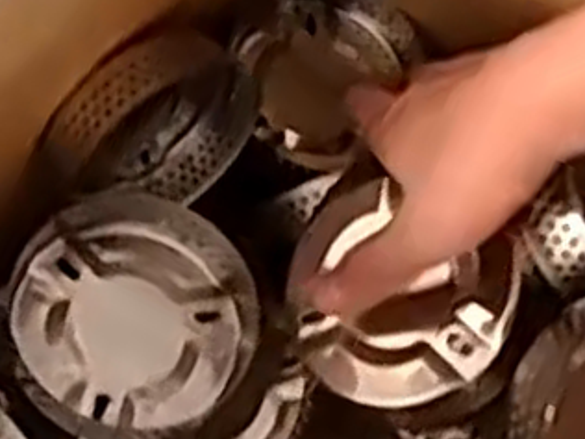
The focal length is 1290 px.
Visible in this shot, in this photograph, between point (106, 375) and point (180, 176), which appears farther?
point (180, 176)

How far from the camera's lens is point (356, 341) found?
54.0 centimetres

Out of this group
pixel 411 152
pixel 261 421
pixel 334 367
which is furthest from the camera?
pixel 261 421

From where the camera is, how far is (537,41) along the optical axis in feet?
1.347

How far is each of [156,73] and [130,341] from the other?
0.385 feet

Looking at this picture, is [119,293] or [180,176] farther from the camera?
[180,176]

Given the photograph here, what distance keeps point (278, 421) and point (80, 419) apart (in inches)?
4.17

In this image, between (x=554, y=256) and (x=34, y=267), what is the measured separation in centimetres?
22.4

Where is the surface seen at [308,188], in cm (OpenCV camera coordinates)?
(0.8, -1.5, 62.8)

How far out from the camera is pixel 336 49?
2.265 feet

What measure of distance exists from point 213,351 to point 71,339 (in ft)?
0.207

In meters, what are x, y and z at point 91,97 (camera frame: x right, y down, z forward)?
(-0.086, -0.052, 0.549)

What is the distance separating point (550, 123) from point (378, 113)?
0.414 feet

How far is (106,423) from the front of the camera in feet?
1.762

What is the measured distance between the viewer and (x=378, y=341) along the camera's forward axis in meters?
0.539

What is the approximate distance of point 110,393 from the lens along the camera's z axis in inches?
21.58

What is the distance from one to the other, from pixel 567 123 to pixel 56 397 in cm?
24.9

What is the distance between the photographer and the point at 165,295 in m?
0.579

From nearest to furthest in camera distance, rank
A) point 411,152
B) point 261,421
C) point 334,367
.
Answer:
1. point 411,152
2. point 334,367
3. point 261,421

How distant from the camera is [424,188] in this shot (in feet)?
1.509

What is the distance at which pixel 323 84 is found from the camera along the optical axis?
68.8 cm

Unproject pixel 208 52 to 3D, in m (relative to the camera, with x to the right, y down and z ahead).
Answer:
(-0.037, -0.074, 0.567)

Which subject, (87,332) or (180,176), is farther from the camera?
(180,176)
